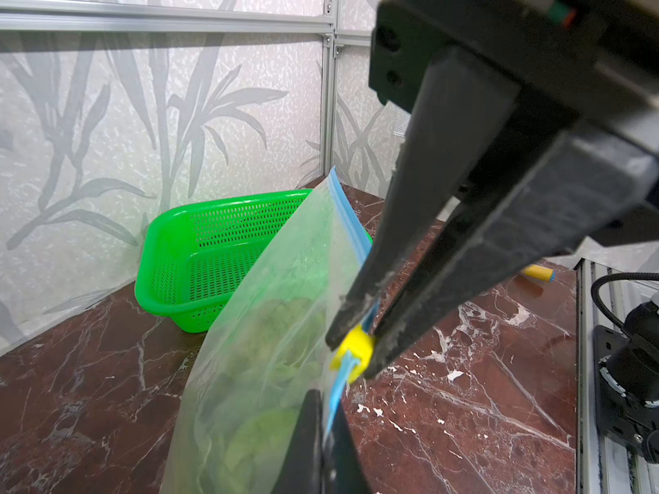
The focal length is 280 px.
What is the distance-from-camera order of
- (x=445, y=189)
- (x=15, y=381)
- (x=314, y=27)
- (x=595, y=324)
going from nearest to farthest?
(x=445, y=189), (x=15, y=381), (x=595, y=324), (x=314, y=27)

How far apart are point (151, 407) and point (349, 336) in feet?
1.342

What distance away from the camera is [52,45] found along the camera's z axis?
0.364 meters

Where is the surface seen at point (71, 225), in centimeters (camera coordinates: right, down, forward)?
(-42.7, -3.3, 45.2)

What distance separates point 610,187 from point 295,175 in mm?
850

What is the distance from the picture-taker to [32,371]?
1.280 ft

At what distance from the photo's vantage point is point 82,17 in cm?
35.6

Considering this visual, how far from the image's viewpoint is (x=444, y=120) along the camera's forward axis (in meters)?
0.066

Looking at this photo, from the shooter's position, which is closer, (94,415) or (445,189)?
(445,189)

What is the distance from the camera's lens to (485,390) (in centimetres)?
40.6

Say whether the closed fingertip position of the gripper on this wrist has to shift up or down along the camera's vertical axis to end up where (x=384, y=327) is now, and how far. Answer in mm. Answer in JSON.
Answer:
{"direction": "up", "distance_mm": 27}

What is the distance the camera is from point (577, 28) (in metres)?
0.061

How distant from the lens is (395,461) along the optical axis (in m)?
0.334

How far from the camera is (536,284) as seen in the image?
579 millimetres

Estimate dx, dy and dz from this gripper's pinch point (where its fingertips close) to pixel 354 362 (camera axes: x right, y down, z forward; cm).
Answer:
(0.8, -1.9, -1.7)

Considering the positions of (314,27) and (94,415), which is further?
(314,27)

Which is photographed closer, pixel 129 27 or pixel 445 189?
pixel 445 189

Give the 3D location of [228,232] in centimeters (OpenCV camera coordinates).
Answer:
(-22.0, -3.0, 60.1)

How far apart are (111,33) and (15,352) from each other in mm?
470

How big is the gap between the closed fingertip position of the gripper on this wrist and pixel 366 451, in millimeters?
309

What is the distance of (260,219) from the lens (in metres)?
0.615

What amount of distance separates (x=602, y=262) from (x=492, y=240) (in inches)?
32.04

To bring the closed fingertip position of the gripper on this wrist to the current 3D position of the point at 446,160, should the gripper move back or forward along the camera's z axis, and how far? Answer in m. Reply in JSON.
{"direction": "back", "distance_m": 0.028}

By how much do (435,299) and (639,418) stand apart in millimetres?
521

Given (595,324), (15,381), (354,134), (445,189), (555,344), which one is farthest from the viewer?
(354,134)

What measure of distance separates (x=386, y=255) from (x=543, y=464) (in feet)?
1.427

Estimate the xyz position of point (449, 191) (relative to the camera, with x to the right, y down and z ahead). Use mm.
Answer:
(30, -13, 69)
